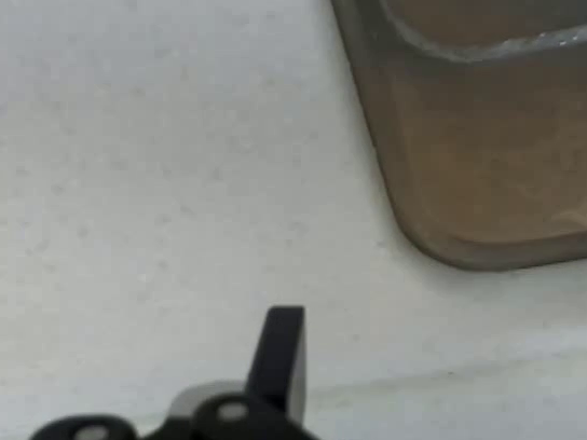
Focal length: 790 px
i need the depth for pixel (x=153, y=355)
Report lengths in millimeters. 322 mm
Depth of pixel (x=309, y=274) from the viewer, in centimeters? 28.7 cm
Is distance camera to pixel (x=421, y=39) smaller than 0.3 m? yes
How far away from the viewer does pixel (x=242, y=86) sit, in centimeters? 23.5 cm
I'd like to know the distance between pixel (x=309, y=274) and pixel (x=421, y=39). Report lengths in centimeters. 9.5 cm
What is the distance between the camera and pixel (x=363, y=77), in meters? 0.238 m
